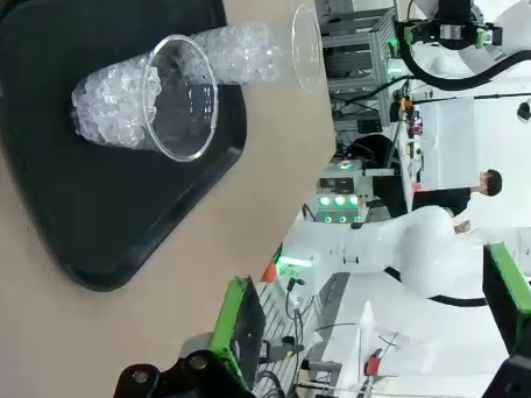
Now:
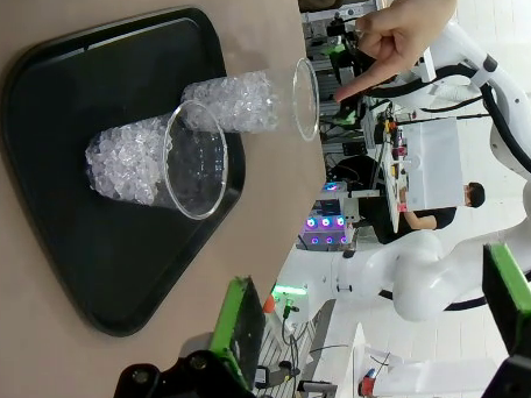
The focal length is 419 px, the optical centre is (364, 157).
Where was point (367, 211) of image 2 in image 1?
[381, 191]
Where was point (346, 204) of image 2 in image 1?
[360, 182]
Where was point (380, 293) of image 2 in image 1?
[387, 271]
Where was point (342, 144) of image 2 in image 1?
[357, 122]
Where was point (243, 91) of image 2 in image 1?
[241, 39]
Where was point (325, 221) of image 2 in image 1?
[339, 200]
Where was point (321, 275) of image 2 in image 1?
[328, 247]
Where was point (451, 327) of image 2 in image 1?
[462, 310]
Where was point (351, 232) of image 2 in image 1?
[364, 211]
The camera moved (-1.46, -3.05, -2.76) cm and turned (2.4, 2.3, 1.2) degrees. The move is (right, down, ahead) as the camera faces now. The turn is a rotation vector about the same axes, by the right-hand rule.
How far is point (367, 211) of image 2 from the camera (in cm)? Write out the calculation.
Match in image 1: (381, 191)
Lens distortion: small
Corrected for the turn = (381, 191) rotated by (-2.4, -2.3, -1.2) degrees = (365, 209)
Shift in x = 365 - 367 = -2 px, too small to triangulate
Estimated depth ~ 322.7 cm
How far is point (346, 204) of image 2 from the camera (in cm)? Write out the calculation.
Match in image 1: (360, 182)
Lens distortion: small
Corrected for the turn = (360, 182) rotated by (-2.4, -2.3, -1.2) degrees = (344, 200)
Shift in y = 200 - 204 = -4 px, too small to triangulate
Estimated depth ~ 308.9 cm
